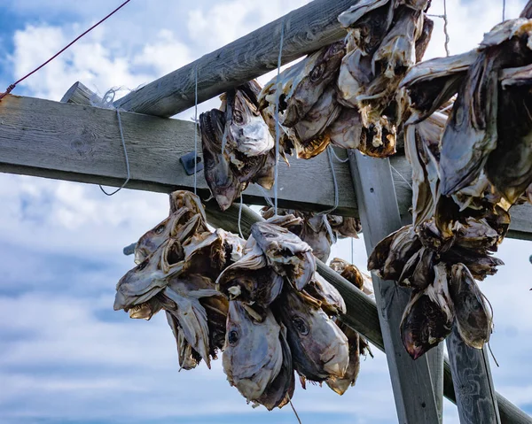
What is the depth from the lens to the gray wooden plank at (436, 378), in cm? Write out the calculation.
Edges: (436, 346), (439, 423)
Physical size across the line of sight ~ 26.0 cm
Size in pixels = sqrt((439 - 436)**2 + (423 - 346)**2) = 77 px
Focal length ~ 880 px
Distance = focal length * physical size / size in pixels = 880 * 26.0 / 77 = 297.1 cm
